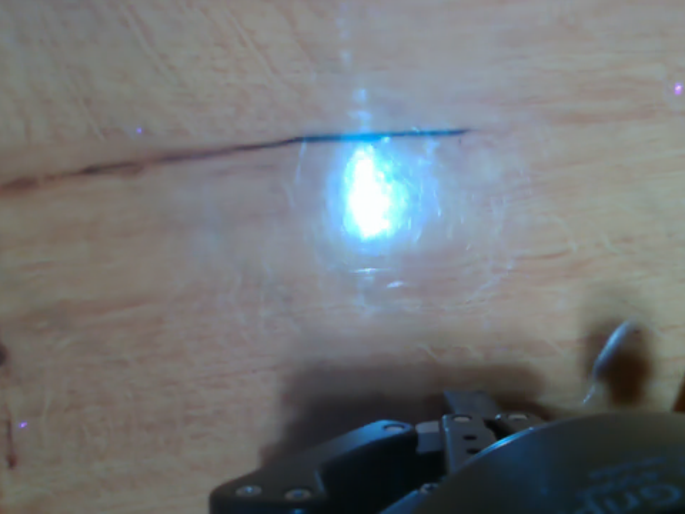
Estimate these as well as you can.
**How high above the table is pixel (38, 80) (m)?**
0.000

